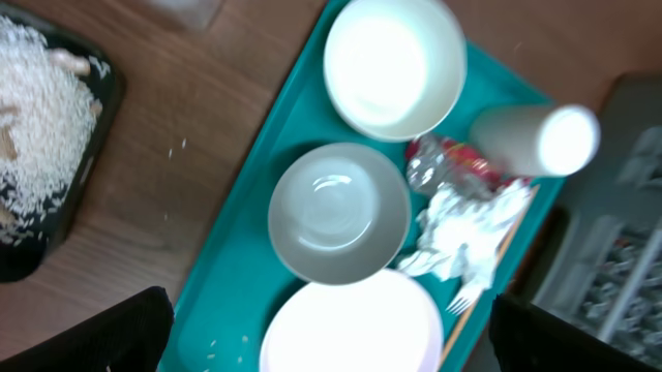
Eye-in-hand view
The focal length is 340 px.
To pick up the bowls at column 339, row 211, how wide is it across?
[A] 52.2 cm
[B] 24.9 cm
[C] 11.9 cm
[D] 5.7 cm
[C] 11.9 cm
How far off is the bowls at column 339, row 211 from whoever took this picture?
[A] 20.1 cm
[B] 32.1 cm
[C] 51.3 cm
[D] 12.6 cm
[B] 32.1 cm
